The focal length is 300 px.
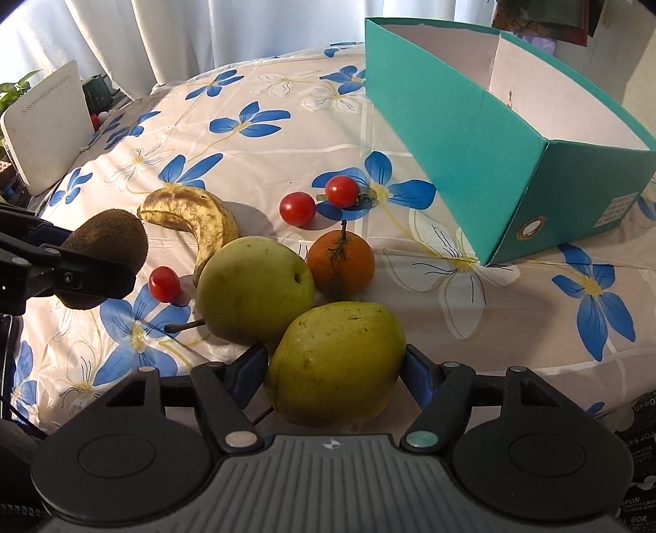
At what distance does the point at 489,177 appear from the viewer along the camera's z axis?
0.560ft

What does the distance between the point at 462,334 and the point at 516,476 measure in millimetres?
149

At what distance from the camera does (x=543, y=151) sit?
117mm

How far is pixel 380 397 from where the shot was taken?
11.4cm

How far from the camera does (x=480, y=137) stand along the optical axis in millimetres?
165

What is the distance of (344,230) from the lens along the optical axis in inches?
7.23

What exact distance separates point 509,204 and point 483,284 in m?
0.063

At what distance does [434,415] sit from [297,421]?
70mm

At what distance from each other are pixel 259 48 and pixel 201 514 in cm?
70.3

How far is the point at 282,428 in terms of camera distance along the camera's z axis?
0.151m

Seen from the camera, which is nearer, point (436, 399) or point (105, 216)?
point (436, 399)

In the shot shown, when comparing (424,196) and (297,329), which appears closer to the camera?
(297,329)

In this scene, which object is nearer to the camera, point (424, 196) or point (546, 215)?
point (546, 215)

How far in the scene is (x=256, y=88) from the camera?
404mm

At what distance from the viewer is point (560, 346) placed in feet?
0.534

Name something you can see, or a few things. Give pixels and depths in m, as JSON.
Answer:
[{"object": "green pear", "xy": [336, 360], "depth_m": 0.109}, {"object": "open teal box", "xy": [492, 134], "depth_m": 0.153}]

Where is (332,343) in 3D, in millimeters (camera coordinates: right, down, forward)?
(2, 28, 112)

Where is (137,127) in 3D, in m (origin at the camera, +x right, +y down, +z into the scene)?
(-0.314, -0.232, 0.398)
